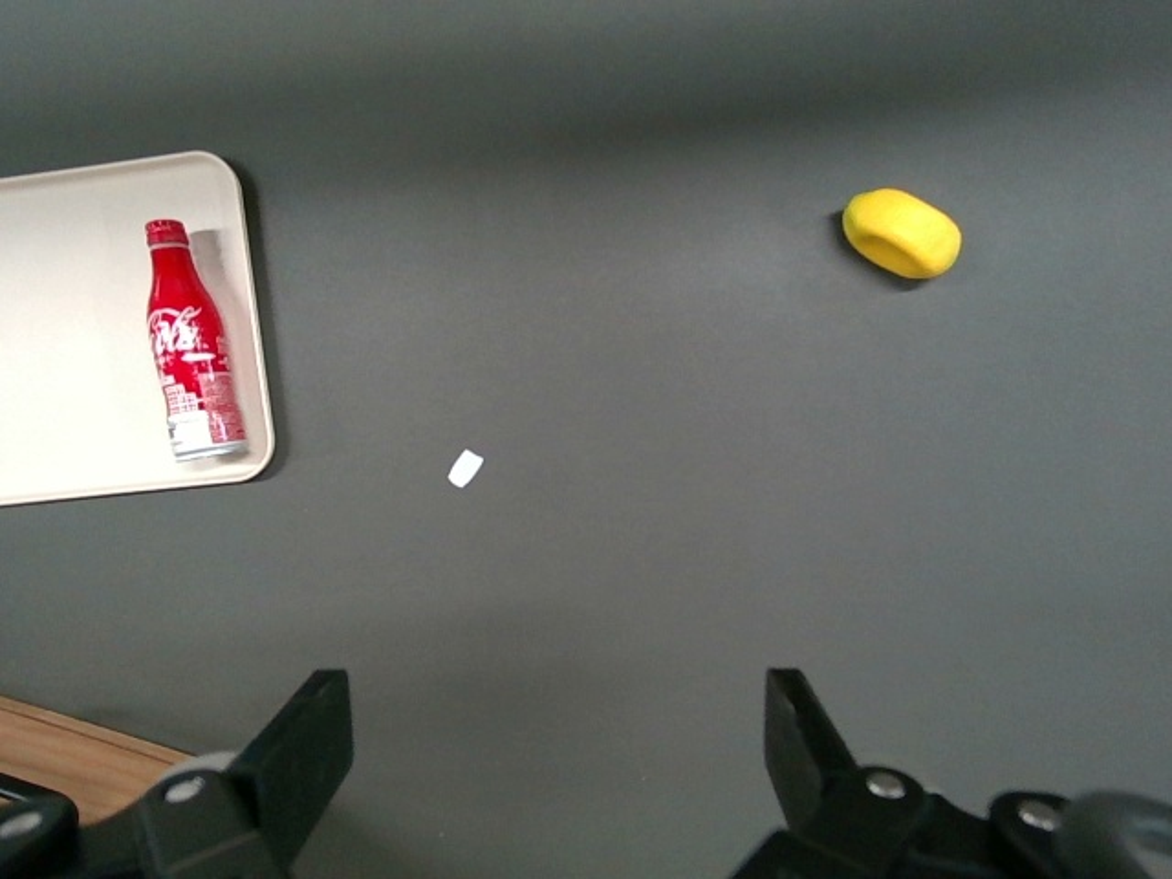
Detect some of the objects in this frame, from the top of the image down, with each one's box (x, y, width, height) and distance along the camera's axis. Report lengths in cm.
white tray: [0, 152, 275, 353], 59.1 cm
yellow lemon: [842, 189, 119, 91], 48.6 cm
red Coca-Cola bottle: [146, 220, 101, 241], 53.4 cm
small white eraser: [449, 449, 34, 40], 56.8 cm
brown wooden board: [0, 698, 189, 126], 54.3 cm

